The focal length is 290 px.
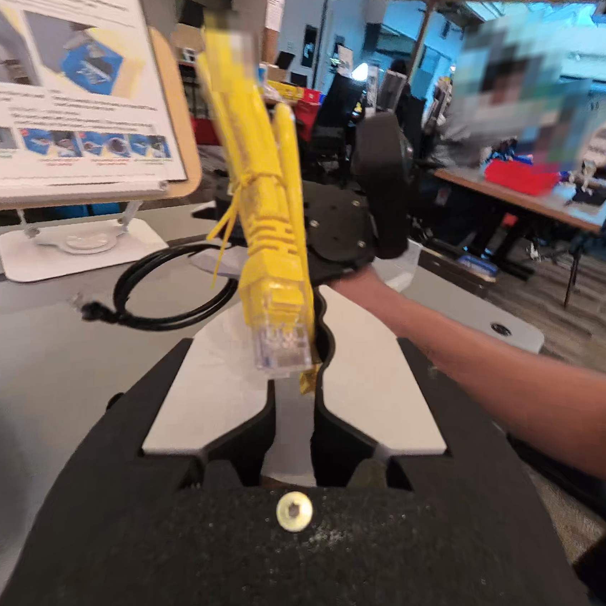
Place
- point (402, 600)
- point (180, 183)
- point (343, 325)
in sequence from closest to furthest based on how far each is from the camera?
point (402, 600) < point (343, 325) < point (180, 183)

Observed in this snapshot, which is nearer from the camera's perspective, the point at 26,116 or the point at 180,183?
the point at 26,116

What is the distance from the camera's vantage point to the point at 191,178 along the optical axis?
472 mm

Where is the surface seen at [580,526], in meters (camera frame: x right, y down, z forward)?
(0.911, 0.734, 0.939)

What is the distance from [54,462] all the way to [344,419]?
303mm

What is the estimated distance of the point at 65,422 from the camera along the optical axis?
10.51 inches

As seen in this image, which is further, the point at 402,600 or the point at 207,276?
the point at 207,276

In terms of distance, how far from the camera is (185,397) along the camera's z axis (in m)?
0.073

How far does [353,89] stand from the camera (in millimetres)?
2488

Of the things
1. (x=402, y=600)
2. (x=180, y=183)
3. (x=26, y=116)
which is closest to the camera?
(x=402, y=600)

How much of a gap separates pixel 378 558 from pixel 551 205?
1801 millimetres

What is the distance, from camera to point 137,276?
21.1 cm

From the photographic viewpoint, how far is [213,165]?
3.350 meters

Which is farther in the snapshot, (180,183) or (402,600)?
(180,183)

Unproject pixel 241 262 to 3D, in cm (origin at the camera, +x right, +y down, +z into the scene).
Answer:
(-4.9, -3.1, 22.6)

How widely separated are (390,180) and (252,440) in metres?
0.159

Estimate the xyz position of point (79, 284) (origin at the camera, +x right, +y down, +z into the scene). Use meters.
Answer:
(-0.331, -0.028, 0.422)

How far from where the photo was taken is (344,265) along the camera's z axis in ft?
0.763

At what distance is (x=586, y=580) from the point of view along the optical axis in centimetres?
34.1

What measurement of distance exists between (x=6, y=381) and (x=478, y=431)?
1.351 ft

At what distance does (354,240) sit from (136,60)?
43.9 centimetres

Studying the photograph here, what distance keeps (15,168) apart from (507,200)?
1705 millimetres

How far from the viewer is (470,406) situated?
2.83 inches
